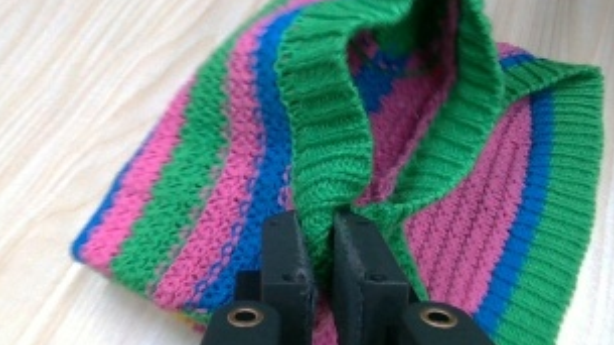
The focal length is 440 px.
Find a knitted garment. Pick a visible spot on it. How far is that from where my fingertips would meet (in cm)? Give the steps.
Where the fingertips would meet: pixel (313, 249), depth ≈ 11.4 cm
Knitted garment: pixel (359, 105), depth ≈ 10.2 cm
Forward = object depth − fingertip depth = 10.2 − 11.4 = -1.2 cm
Right of the fingertips ≈ 1.0 cm
Down from the fingertips ≈ -3.4 cm
Total distance = √(forward² + right² + down²) = √((-1.2)² + 1.0² + (-3.4)²) = 3.7 cm
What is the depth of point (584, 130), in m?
0.158
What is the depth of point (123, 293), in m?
0.158
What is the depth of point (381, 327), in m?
0.075
